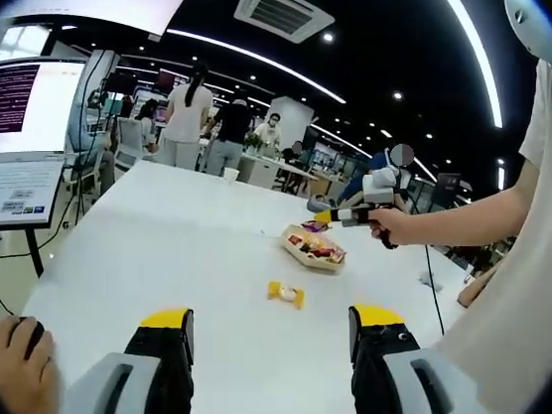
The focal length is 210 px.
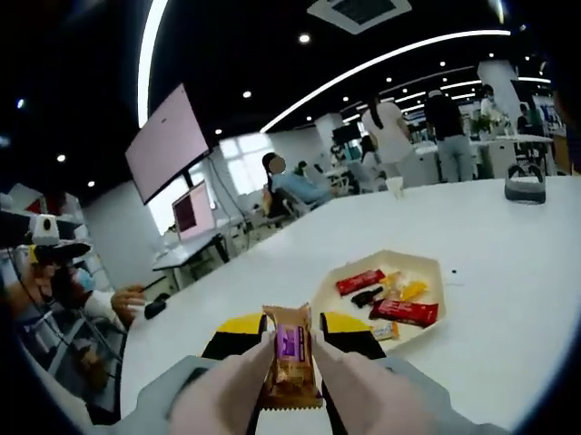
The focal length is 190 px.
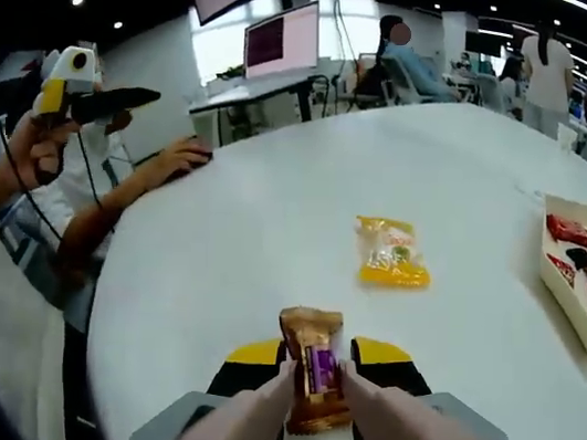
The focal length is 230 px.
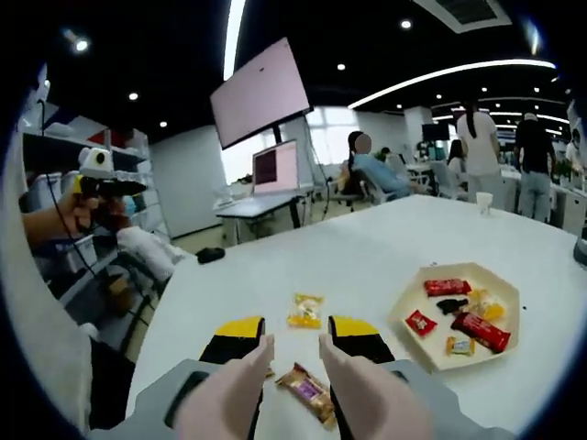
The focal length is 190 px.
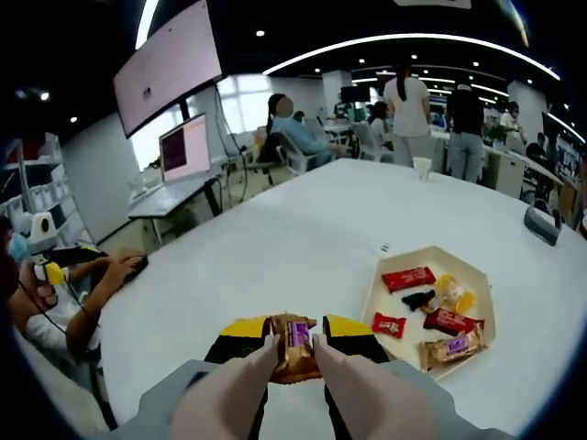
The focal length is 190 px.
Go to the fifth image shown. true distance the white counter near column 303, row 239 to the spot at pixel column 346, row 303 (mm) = 187
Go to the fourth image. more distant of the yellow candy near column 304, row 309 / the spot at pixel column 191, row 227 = spot at pixel column 191, row 227
